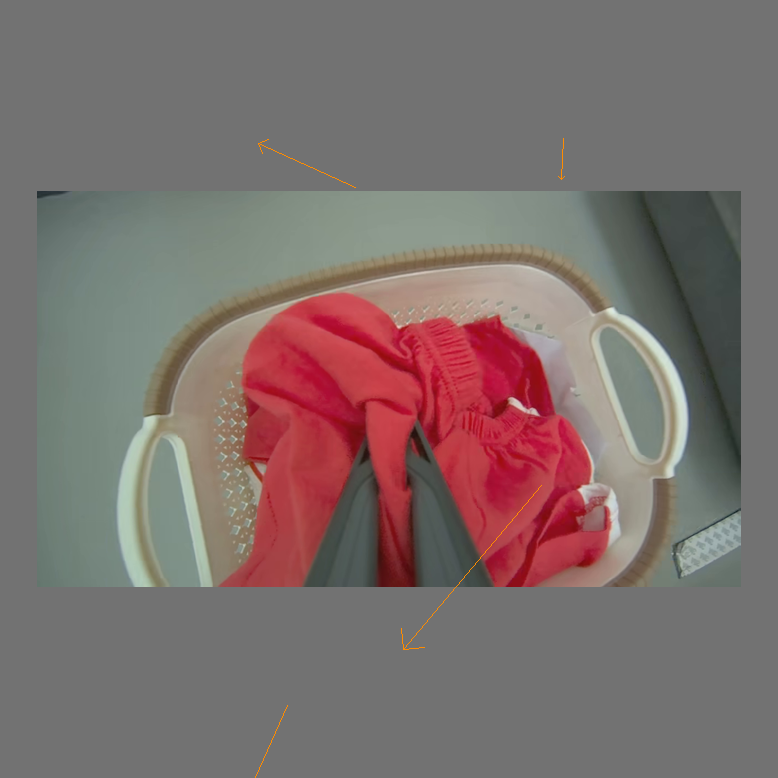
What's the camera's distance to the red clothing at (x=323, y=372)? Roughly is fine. 11 centimeters
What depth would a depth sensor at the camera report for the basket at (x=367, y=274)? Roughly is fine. 18 centimeters
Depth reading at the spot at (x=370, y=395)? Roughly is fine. 9 centimeters
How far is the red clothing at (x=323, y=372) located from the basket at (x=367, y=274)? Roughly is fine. 10 centimeters
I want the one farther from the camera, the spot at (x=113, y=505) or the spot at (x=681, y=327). the spot at (x=681, y=327)
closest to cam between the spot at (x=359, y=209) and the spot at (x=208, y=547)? the spot at (x=208, y=547)
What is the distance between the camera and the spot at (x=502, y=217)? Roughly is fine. 36 centimeters
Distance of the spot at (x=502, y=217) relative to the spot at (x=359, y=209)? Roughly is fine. 20 centimeters
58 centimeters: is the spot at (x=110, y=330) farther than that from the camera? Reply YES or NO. NO
